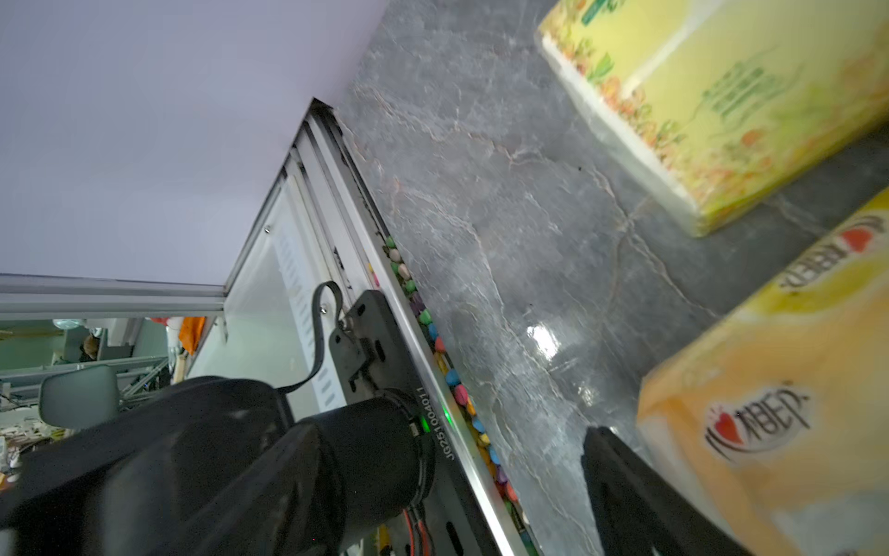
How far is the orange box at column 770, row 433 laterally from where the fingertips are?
right 86mm

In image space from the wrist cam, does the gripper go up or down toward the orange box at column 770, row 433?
up

